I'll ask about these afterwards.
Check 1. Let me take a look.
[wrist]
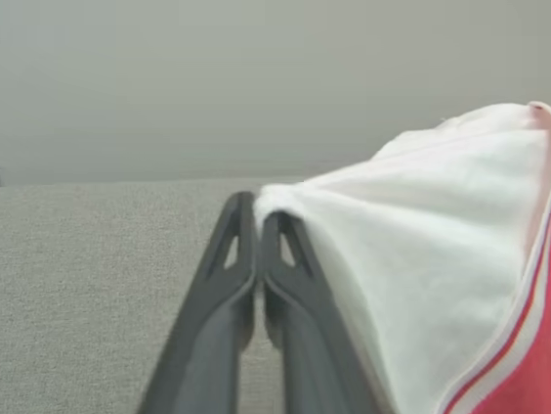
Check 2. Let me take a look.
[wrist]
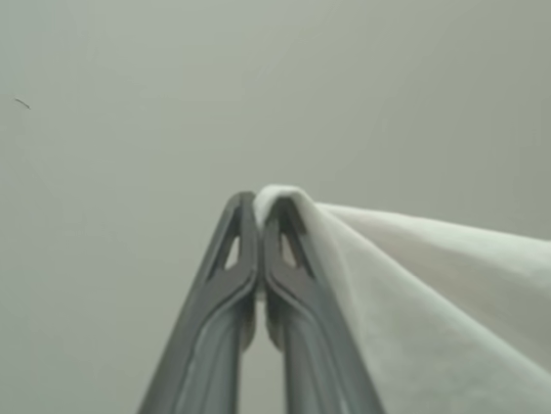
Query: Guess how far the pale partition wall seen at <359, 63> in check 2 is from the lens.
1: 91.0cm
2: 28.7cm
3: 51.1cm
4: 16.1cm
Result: 3: 51.1cm
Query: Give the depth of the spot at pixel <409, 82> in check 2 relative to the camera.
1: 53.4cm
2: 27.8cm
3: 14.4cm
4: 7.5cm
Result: 1: 53.4cm
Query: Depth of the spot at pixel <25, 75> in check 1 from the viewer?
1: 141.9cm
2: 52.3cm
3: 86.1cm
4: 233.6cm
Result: 2: 52.3cm
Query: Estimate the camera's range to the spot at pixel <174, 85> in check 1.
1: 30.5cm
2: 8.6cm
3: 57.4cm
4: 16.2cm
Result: 3: 57.4cm
